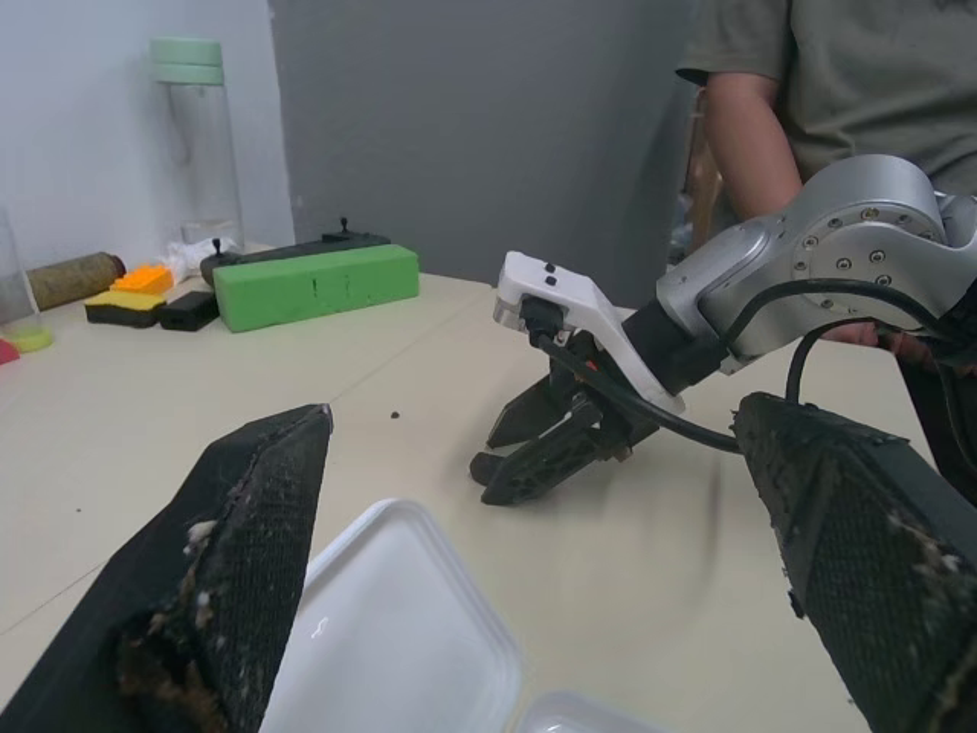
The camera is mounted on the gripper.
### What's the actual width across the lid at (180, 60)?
0.043 m

